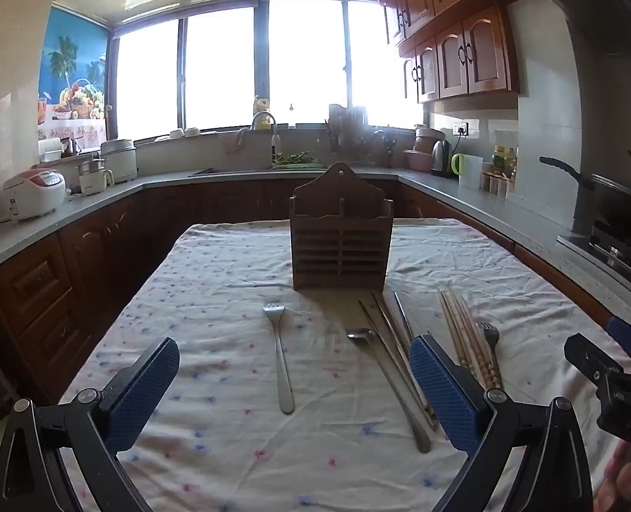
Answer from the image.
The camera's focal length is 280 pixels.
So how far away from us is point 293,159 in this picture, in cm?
153.0 cm
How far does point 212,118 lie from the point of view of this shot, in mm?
1882 mm
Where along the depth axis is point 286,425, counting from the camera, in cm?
20.7 cm
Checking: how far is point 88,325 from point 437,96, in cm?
207.5 cm
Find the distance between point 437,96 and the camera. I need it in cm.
129.1 cm
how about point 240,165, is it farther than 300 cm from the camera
No
